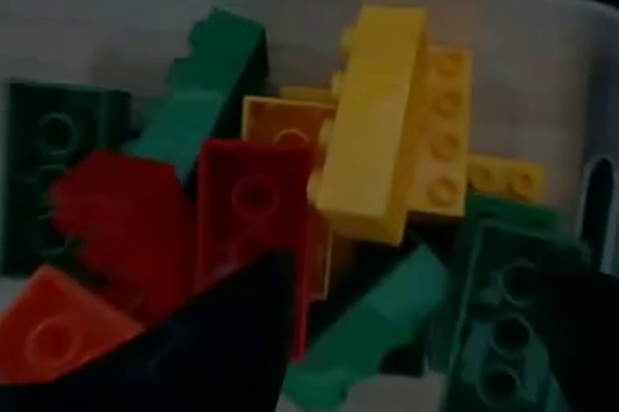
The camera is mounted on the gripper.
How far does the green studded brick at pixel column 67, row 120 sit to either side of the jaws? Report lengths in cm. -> Maybe 10.5 centimeters left.
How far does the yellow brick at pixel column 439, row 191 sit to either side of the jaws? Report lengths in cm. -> Maybe 1.2 centimeters right.
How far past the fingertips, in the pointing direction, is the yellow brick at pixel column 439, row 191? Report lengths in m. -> It's 0.073 meters.
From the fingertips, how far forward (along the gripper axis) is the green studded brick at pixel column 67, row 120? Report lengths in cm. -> 7.0 centimeters in the pointing direction.
